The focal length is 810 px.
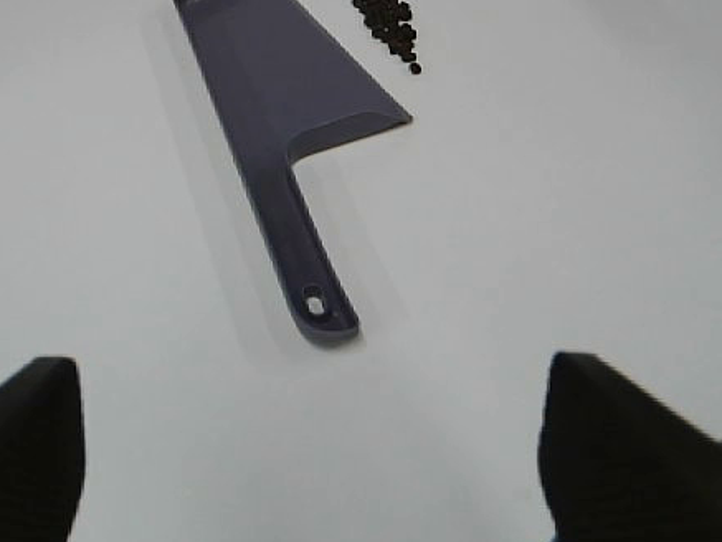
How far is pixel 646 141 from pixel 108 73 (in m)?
0.37

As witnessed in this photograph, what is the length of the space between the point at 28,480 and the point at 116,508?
12.01 inches

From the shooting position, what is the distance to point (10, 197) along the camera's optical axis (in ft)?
1.65

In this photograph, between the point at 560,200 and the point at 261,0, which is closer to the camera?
the point at 560,200

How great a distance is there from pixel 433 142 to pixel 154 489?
263 millimetres

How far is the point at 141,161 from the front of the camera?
1.696 ft

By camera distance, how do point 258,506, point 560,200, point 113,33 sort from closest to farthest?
1. point 258,506
2. point 560,200
3. point 113,33

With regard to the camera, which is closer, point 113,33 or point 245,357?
point 245,357

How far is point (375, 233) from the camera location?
1.548 ft

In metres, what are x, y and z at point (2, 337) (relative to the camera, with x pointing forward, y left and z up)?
(0.442, 0.196, -0.037)

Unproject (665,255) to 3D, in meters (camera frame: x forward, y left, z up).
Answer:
(0.453, -0.163, 0.009)

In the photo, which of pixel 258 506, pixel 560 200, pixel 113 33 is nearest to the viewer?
pixel 258 506

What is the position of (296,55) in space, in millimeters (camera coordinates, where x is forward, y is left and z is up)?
(567, 46, 153)

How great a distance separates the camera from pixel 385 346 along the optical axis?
42.7 cm

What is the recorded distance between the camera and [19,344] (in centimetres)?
43.9

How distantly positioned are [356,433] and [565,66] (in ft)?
0.97

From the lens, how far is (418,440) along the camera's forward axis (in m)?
0.40

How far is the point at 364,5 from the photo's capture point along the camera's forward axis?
1.969 ft

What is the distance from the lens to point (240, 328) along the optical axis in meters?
0.44

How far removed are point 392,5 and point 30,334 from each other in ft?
1.14

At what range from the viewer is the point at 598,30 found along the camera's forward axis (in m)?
0.57

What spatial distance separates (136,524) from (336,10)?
0.39 meters

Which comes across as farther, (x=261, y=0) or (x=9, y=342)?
(x=261, y=0)
